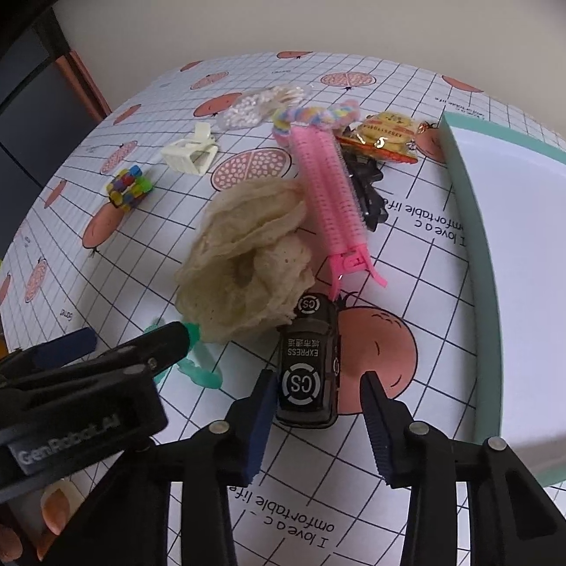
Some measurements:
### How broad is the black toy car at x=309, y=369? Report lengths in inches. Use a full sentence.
To fit around the black toy car at x=309, y=369, the fingers should spread 1.1in.

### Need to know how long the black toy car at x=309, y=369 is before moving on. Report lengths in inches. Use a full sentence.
From one end to the other, the black toy car at x=309, y=369 is roughly 2.6in.

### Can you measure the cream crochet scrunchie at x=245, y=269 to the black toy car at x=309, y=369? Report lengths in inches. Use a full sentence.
Taking depth into account, the cream crochet scrunchie at x=245, y=269 and the black toy car at x=309, y=369 are 2.6in apart.

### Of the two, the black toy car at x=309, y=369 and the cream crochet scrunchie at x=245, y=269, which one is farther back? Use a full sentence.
Of the black toy car at x=309, y=369 and the cream crochet scrunchie at x=245, y=269, the more distant from the viewpoint is the cream crochet scrunchie.

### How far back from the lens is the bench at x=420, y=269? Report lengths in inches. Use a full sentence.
As far as I can tell, the bench at x=420, y=269 is 6.3in from the camera.

